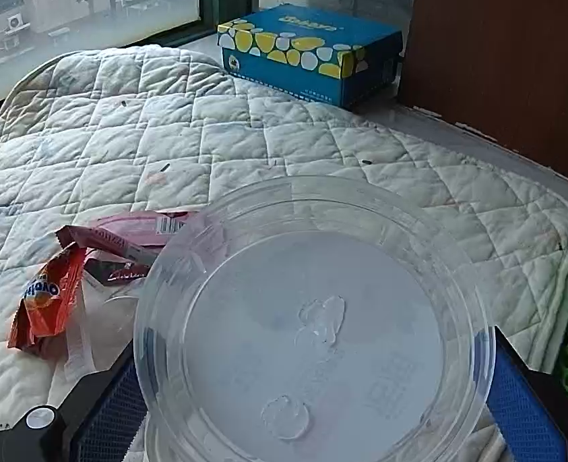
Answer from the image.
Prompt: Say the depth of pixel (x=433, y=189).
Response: About 15.5 inches.

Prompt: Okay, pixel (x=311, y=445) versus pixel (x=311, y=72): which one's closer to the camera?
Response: Pixel (x=311, y=445).

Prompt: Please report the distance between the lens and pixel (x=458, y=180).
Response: About 15.9 inches.

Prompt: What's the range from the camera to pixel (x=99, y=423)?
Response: About 3.0 inches.

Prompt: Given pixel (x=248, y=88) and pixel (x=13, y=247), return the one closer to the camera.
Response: Pixel (x=13, y=247).

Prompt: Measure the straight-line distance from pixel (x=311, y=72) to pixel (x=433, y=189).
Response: About 8.6 inches.

